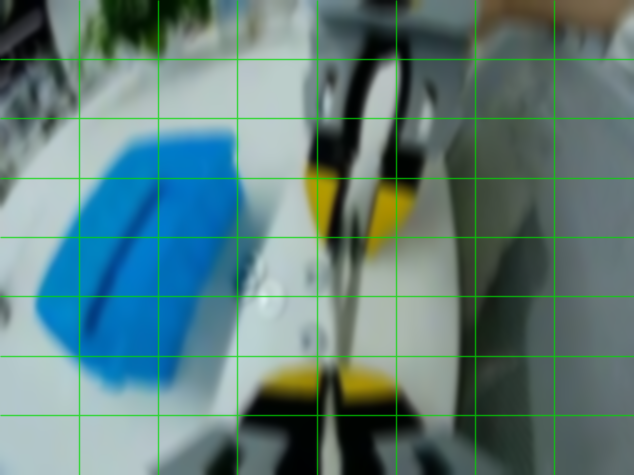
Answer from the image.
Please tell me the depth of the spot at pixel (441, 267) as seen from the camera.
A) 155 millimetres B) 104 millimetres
A
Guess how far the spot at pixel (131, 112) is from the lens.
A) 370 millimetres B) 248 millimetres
A
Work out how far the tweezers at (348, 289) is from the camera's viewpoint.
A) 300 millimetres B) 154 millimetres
B
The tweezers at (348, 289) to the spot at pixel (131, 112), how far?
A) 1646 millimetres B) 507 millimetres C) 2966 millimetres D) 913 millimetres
B
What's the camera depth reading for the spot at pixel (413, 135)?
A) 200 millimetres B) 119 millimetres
B
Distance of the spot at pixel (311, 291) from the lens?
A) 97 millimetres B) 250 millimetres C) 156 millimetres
C
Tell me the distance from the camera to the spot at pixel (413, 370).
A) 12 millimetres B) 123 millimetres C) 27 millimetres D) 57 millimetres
B
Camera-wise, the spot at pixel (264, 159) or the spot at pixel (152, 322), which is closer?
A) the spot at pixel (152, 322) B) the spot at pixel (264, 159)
A
